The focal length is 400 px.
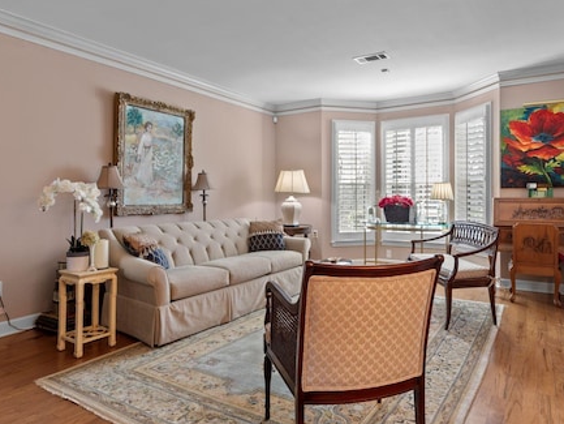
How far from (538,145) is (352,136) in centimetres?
268

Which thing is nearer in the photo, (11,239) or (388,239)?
(11,239)

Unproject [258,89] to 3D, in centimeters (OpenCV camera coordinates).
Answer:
(-31, -174, 565)

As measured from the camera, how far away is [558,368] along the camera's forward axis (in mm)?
2554

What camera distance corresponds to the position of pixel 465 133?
207 inches

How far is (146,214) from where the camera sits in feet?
15.5

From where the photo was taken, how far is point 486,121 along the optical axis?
483cm

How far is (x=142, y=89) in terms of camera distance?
4.65 meters

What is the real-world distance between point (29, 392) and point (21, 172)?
193 cm

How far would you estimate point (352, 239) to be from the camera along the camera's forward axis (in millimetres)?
6248

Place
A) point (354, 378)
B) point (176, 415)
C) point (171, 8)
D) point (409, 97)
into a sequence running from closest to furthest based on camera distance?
point (354, 378) < point (176, 415) < point (171, 8) < point (409, 97)

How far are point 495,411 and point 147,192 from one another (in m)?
3.98

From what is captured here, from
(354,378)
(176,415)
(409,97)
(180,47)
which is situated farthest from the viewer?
(409,97)

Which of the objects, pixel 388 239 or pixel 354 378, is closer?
pixel 354 378

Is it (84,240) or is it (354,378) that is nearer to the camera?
(354,378)

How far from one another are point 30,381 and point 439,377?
2.64m

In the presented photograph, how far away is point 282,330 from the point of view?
190 cm

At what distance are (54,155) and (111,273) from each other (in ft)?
4.50

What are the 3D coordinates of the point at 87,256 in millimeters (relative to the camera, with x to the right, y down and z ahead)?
(-1512, 345, 3330)

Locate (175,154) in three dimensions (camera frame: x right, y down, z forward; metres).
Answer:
(-1.27, -0.70, 4.98)

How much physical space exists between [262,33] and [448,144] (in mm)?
3287

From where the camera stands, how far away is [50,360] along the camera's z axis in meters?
3.08

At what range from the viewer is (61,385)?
2.66m
